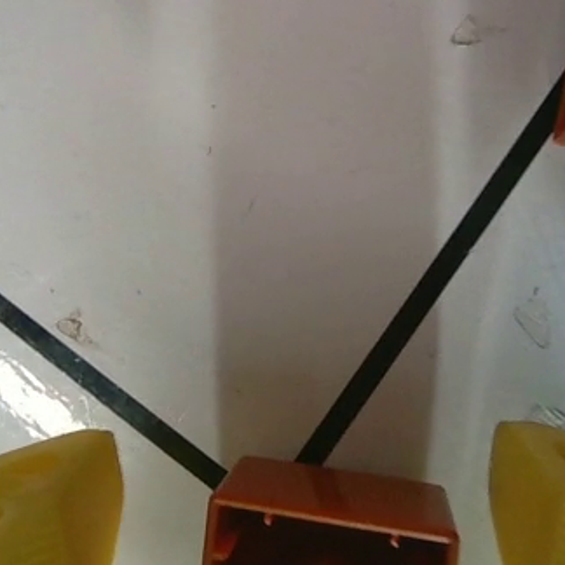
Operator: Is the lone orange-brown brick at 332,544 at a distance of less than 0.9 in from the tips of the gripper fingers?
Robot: yes
